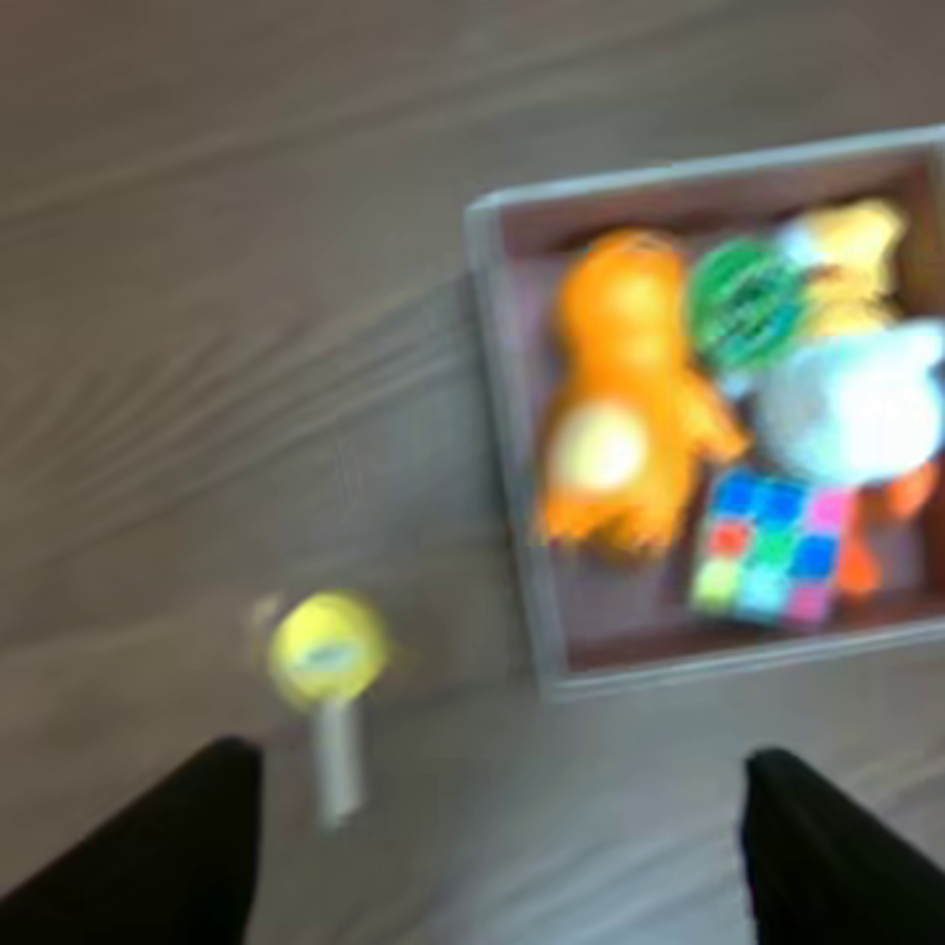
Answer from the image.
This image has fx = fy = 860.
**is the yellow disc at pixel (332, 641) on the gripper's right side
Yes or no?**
no

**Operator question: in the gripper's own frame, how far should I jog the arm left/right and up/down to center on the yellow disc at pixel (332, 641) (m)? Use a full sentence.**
To center the yellow disc at pixel (332, 641) on the tool axis, the gripper moves 0.083 metres to the left and 0.173 metres down.

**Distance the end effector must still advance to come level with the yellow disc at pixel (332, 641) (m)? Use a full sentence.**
The forward distance from the fingertips along the approach axis to the yellow disc at pixel (332, 641) is 0.253 metres.

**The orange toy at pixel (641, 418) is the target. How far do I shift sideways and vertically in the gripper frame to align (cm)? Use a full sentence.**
Aligning the claw with the orange toy at pixel (641, 418) in the tool frame takes 5.5 centimetres to the right and 6.1 centimetres down.

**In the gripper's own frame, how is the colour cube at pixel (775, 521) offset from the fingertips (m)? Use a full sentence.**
Measured from the fingertips in the end effector's frame, the colour cube at pixel (775, 521) lies 0.112 metres to the right, 0.102 metres down and 0.241 metres forward.

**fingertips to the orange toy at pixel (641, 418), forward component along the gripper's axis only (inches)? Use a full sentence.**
Moving straight along its axis, the tool tip reaches the level of the orange toy at pixel (641, 418) after 10.0 inches.

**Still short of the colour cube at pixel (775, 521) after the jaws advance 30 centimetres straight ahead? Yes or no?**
no

